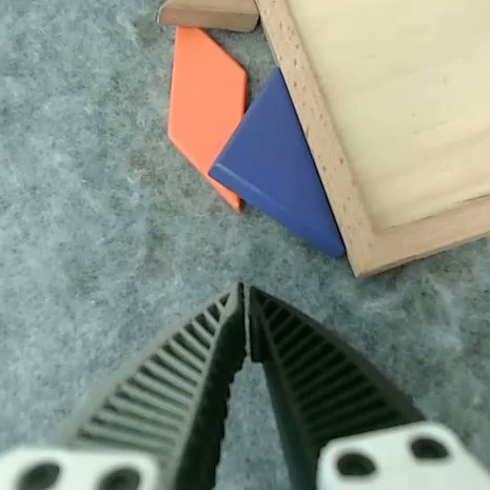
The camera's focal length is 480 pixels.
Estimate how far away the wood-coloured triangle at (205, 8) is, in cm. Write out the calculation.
Real span ≈ 3.0 cm
Opposite edges: (160, 8), (256, 8)
Span in the image = 256 - 160 = 96 px
Depth = focal length × real span / span in the image = 480 × 3.0 / 96 = 15.0 cm
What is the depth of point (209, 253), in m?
0.140
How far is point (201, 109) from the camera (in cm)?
14.9
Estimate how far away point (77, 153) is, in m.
0.148
